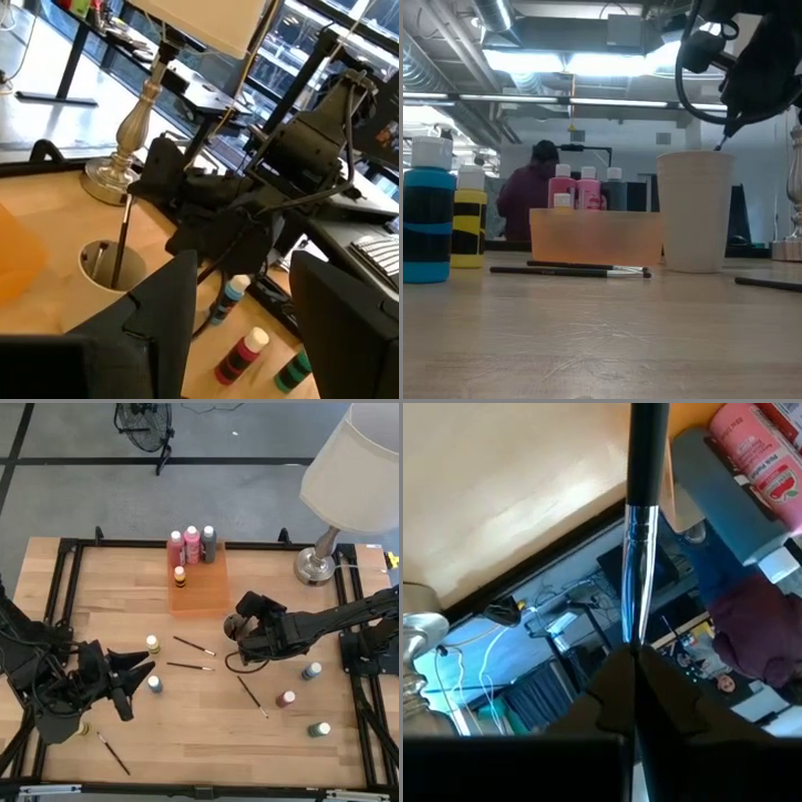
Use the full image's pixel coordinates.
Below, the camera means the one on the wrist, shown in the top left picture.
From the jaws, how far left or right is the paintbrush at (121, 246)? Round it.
Something like 12 cm left.
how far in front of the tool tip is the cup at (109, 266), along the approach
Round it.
31 cm from the fingertips.
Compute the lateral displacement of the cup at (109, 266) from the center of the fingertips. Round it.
Just about 14 cm left.
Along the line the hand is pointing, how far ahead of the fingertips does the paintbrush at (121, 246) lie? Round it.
Approx. 31 cm.
